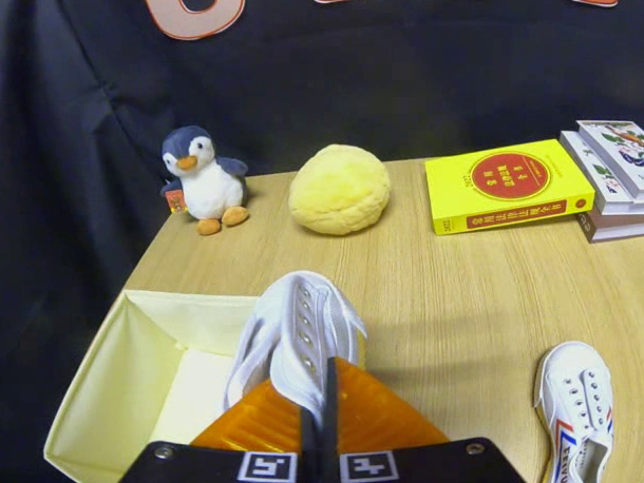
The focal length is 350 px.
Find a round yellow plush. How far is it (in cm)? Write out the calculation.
Location: (339, 190)
Opposite edges: (289, 190), (391, 190)
Size in pixels = 391 - 289 = 102 px
Real size ~ 15.6 cm
Depth = focal length * real size / size in pixels = 350 * 15.6 / 102 = 53.5 cm
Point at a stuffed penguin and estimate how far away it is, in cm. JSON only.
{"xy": [205, 180], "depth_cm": 60.7}
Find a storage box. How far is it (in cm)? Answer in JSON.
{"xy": [128, 375], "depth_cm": 31.2}
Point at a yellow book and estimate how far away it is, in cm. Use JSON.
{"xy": [507, 186], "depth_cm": 48.4}
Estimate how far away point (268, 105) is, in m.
0.77
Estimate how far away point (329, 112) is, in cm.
74.0
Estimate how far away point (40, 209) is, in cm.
73.1
